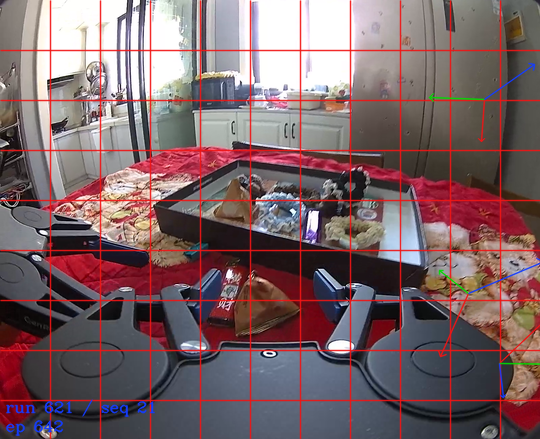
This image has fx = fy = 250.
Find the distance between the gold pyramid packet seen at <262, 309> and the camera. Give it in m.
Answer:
Around 0.180 metres
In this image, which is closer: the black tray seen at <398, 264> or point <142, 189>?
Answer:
The black tray seen at <398, 264>
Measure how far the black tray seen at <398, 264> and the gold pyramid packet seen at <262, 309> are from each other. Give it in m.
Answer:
Around 0.120 metres
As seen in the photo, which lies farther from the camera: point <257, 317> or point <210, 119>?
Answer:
Point <210, 119>
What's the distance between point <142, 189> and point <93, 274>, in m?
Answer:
Around 0.259 metres
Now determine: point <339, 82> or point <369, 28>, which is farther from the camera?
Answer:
Point <339, 82>
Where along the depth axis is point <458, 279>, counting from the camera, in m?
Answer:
Around 0.213 metres
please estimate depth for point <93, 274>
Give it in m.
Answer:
Around 0.236 metres
